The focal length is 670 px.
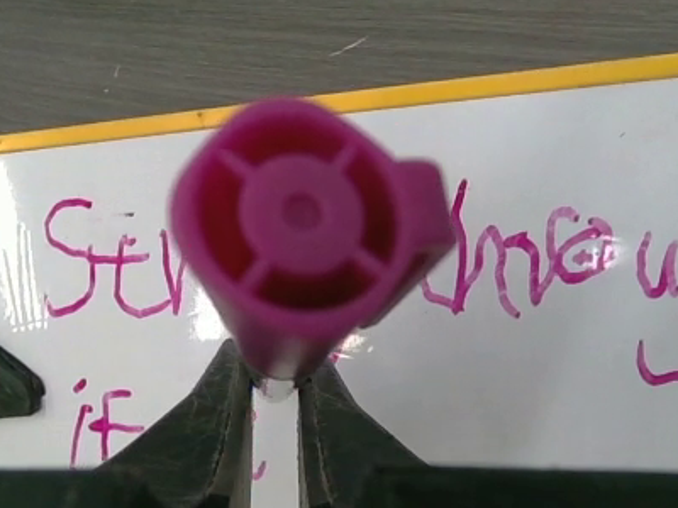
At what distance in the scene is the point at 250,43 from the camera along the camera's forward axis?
449mm

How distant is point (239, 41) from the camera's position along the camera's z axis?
0.454 m

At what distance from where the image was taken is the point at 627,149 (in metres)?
0.177

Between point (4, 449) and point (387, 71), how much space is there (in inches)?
11.28

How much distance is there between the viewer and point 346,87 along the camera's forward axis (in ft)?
1.323

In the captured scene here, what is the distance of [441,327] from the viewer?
0.640ft

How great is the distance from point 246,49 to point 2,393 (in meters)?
0.300

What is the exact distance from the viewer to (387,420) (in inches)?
8.08

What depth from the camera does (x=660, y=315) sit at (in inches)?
7.24

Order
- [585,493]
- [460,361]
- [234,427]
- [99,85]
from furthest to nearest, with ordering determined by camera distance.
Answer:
[99,85] > [460,361] > [234,427] > [585,493]

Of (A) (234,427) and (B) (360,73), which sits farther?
(B) (360,73)

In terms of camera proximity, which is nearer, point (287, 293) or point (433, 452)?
point (287, 293)

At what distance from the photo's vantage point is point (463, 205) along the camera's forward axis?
186 millimetres

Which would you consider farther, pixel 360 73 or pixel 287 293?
pixel 360 73

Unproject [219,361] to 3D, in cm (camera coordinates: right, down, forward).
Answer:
(-2.3, 2.1, 12.8)

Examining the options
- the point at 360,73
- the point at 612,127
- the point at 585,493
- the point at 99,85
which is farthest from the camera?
the point at 99,85

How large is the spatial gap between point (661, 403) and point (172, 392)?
14.7cm

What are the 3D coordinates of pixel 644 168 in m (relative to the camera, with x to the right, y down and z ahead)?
(0.078, -0.022, 0.177)

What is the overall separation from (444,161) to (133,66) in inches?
14.42

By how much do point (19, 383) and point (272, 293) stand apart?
0.200 meters

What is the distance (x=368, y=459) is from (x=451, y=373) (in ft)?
0.393

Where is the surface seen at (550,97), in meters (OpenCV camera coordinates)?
(0.054, -0.040, 0.177)

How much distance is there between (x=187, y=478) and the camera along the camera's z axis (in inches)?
2.87
